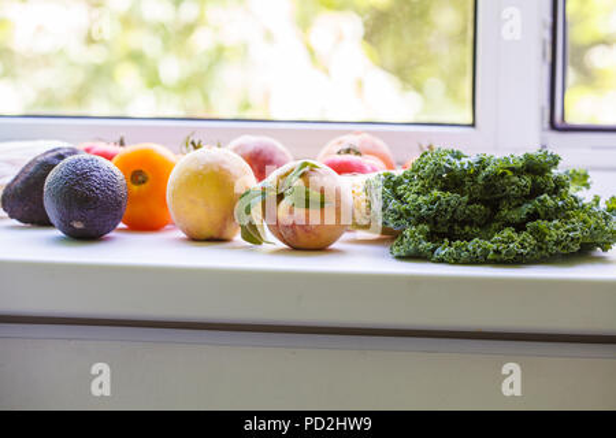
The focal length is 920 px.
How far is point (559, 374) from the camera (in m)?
0.647
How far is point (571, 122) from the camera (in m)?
1.068
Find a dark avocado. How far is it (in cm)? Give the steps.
Location: (85, 196)
Edges: (69, 236), (100, 158)
Span in pixels = √((100 - 69)² + (236 - 158)²) = 84 px
Physical span ≈ 6.8 cm
Depth = focal length × physical span / span in pixels = 920 × 6.8 / 84 = 74.5 cm
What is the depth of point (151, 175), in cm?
80.2
